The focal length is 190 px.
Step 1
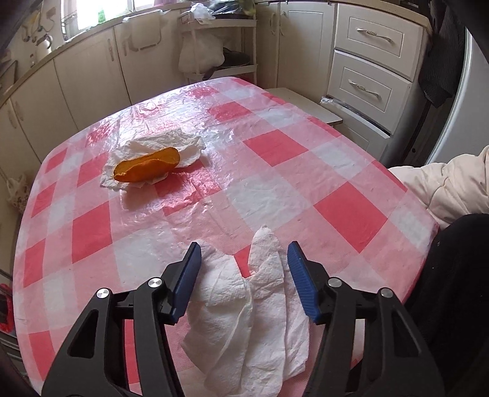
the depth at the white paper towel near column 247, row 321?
86 mm.

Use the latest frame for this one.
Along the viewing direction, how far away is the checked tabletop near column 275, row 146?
204 mm.

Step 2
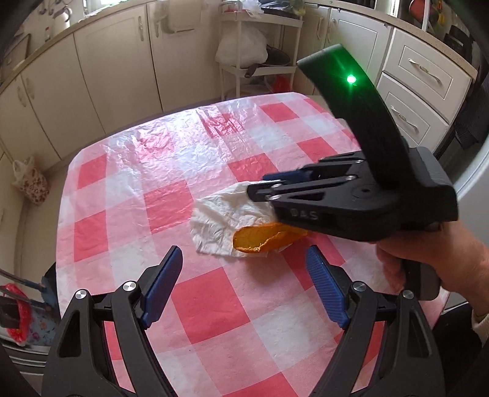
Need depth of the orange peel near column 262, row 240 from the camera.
156 mm.

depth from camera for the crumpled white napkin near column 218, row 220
183 mm.

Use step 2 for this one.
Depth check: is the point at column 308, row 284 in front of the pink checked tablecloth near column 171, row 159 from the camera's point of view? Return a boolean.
True

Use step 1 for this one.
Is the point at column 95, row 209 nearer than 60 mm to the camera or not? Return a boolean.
False

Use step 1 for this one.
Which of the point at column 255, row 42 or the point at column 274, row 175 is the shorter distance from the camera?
The point at column 274, row 175.

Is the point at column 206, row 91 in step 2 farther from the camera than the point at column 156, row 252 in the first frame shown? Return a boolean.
True

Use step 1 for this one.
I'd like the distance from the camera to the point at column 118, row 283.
109 mm.

